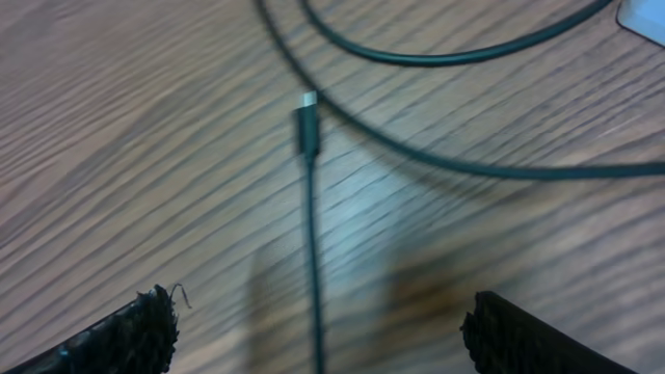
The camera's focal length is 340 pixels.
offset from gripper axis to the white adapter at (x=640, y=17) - 0.12 m right, then 0.08 m up
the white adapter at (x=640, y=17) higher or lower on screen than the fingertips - higher
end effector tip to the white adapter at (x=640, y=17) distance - 0.16 m
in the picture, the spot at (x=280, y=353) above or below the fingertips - below
